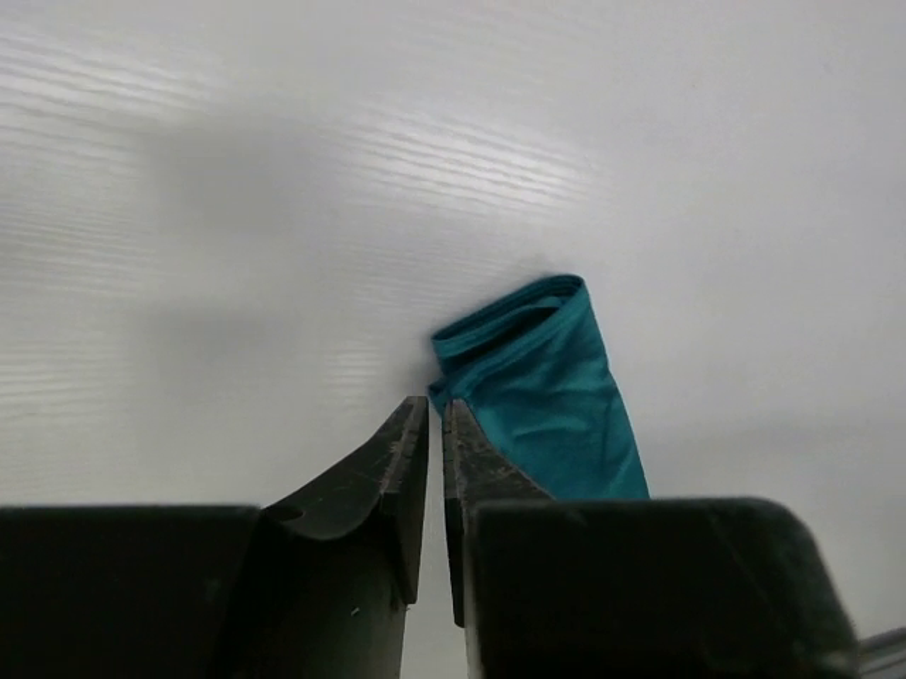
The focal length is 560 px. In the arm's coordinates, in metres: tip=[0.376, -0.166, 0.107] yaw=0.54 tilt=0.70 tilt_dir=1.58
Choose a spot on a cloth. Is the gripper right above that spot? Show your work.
Cloth: pixel (524, 360)
Where the gripper would land: (352, 323)
Gap right in the image ≈ 0.081 m
Gap up in the image ≈ -0.025 m
Image right, in the arm's axes = (cos(yaw), sin(yaw)) = (cos(0.54), sin(0.54)) = (0.858, 0.514)
Image up, in the arm's axes = (-sin(yaw), cos(yaw)) = (-0.514, 0.858)
Move = gap right × image right + gap up × image up = 0.081 × (0.858, 0.514) + (-0.025) × (-0.514, 0.858) = (0.082, 0.020) m
New position = tip + move = (0.376, -0.166) + (0.082, 0.020) = (0.458, -0.146) m
Length of the move = √(0.082² + 0.020²) = 0.084 m
Lined up (within 0.02 m)? 0.084 ≥ 0.02, so no
